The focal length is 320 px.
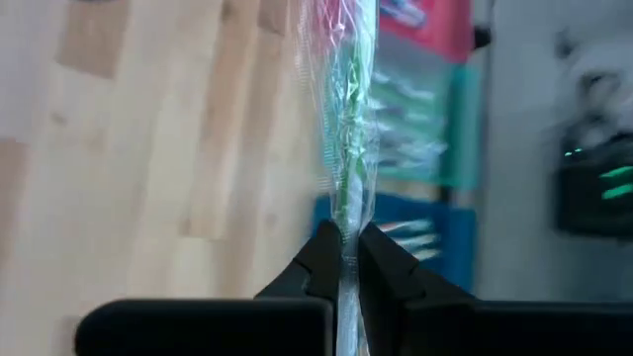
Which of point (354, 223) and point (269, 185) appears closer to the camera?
point (354, 223)

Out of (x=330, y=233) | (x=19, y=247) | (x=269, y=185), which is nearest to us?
(x=330, y=233)

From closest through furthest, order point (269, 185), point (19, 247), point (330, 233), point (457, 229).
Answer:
point (330, 233) → point (19, 247) → point (269, 185) → point (457, 229)

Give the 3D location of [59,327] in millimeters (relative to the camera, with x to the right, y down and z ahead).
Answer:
(-234, 136, 288)

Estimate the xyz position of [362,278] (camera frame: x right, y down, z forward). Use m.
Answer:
(0.012, 0.027, 0.088)

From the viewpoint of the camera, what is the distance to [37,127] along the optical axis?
0.939 feet

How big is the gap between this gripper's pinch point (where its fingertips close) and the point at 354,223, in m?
0.015

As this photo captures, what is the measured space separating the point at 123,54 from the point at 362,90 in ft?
1.074

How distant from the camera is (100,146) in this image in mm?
310

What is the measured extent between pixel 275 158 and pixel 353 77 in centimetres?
31.6

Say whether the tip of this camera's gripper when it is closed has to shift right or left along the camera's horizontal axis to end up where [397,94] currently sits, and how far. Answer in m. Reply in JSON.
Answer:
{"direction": "right", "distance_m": 0.116}

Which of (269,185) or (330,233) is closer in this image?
(330,233)

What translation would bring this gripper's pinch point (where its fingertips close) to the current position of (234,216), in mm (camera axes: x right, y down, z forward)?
(-106, 25, 265)

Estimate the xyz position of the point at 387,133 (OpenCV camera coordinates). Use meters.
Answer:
(0.107, -0.070, 0.490)

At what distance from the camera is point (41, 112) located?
0.288 metres

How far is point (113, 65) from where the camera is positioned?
0.319m

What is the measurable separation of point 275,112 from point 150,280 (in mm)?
237

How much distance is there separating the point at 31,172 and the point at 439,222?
0.519 metres

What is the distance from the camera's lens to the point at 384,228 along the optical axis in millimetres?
479

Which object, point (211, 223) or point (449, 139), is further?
point (449, 139)

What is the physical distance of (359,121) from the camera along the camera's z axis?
9.4cm

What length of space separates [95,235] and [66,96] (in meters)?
0.135

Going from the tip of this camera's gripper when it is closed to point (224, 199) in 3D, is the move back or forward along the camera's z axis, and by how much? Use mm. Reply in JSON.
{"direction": "forward", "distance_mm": 260}

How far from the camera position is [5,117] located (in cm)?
27.6

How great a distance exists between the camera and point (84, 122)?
0.998 ft

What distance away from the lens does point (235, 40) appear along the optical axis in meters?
0.386

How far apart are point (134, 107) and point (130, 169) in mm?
64
